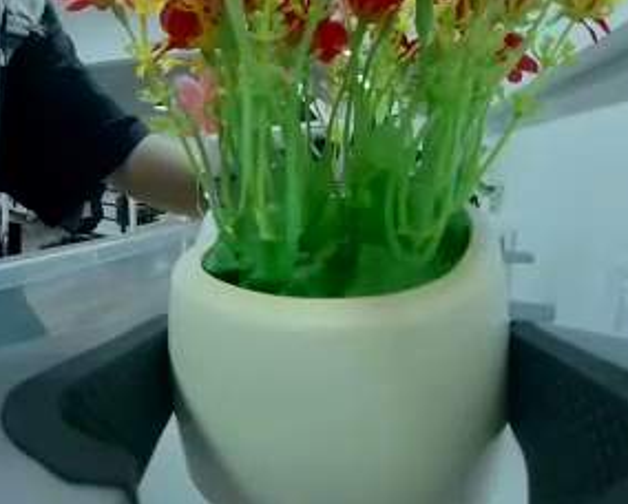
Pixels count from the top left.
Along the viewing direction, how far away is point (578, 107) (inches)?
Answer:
40.6 inches.
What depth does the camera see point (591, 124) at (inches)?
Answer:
37.4 inches.
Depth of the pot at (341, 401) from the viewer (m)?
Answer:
0.066 metres.
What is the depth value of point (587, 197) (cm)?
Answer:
103.1 centimetres.
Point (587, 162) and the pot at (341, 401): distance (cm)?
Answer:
144.4 centimetres.
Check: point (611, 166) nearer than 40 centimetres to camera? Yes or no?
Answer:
No.
